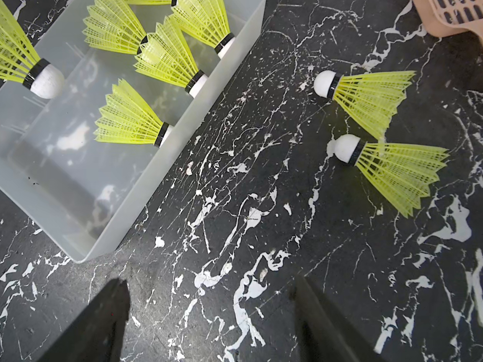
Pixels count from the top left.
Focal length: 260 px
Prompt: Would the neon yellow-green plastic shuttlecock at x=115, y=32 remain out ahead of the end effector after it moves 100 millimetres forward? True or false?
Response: True

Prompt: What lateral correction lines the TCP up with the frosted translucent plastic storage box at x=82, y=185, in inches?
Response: 5.7 inches to the left

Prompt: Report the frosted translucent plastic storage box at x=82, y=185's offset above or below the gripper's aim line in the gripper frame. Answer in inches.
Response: 3.0 inches down

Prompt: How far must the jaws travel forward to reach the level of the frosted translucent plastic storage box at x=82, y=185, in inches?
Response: Roughly 6.8 inches

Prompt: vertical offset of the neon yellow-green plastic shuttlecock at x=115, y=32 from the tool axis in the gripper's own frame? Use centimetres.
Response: 6.6 centimetres up

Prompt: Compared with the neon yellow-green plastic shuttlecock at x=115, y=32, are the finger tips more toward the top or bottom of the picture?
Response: Bottom

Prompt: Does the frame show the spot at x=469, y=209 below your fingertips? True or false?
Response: False

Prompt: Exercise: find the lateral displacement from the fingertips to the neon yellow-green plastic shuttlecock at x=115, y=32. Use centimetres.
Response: 10.2 centimetres to the left

